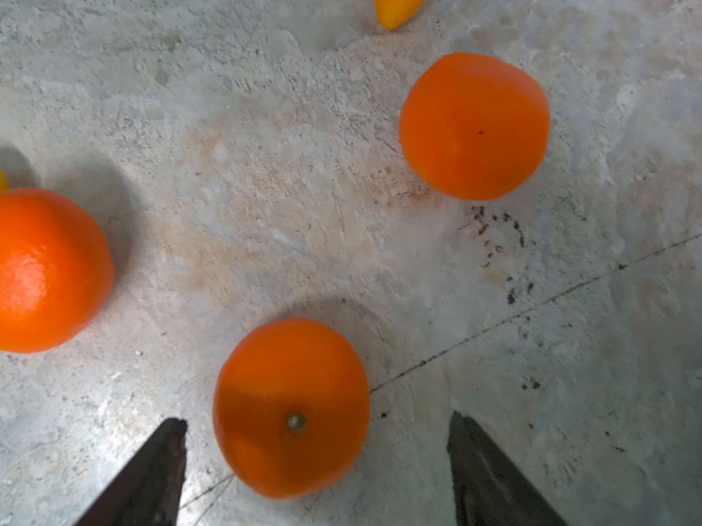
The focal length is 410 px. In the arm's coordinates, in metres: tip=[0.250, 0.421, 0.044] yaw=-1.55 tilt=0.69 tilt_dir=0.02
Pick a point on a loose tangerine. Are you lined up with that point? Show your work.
Loose tangerine: pixel (293, 411)
Where the gripper would land if it went straight down: (311, 431)
Gap right in the picture ≈ -0.005 m
Gap up in the picture ≈ 0.005 m
Picture right, in the arm's axes = (cos(yaw), sin(yaw)) = (cos(-1.55), sin(-1.55)) = (0.021, -1.000)
Picture up, in the arm's axes = (-sin(yaw), cos(yaw)) = (1.000, 0.021)
Move = gap right * picture right + gap up * picture up = -0.005 * (0.021, -1.000) + 0.005 * (1.000, 0.021) = (0.005, 0.005) m
New position = tip + move = (0.250, 0.421) + (0.005, 0.005) = (0.255, 0.426) m
Length of the move = sqrt(0.005^2 + 0.005^2) = 0.007 m
Lined up (within 0.02 m)? 0.007 < 0.02, so yes
